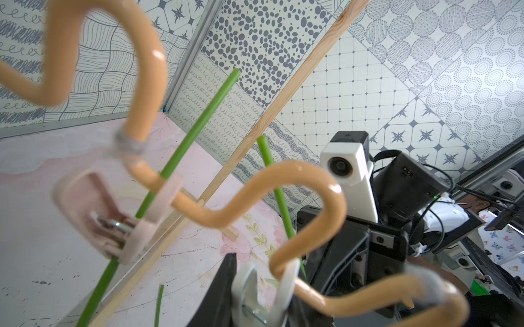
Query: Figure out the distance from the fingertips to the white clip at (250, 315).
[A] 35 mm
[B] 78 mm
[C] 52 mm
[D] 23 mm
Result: [A] 35 mm
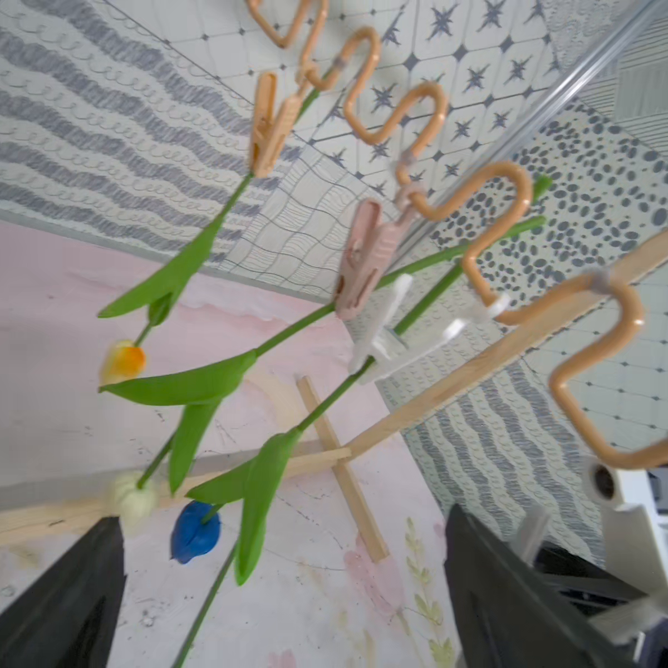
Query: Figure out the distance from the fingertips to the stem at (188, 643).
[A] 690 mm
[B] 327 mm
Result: [B] 327 mm
